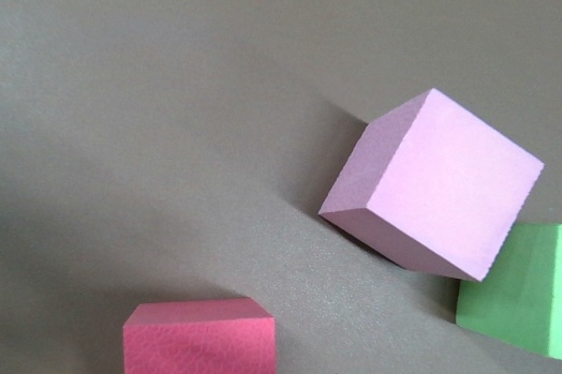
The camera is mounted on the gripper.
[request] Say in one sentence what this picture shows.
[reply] The picture shows a lilac block, a green block and a deep pink block on a grey surface.
[request] The pink block at pixel [433, 181] width (centimetres)? Round it.
[reply] 8cm
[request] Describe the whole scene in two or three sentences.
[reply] Three coloured blocks lie on a plain grey surface. A tilted lilac block is on the right, partly covering a green block at the right edge, and a deep pink block is cut off by the bottom edge. Soft shadows fall on the surface around them.
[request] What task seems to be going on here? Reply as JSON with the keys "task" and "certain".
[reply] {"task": "possibly picking up or arranging coloured blocks", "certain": false}
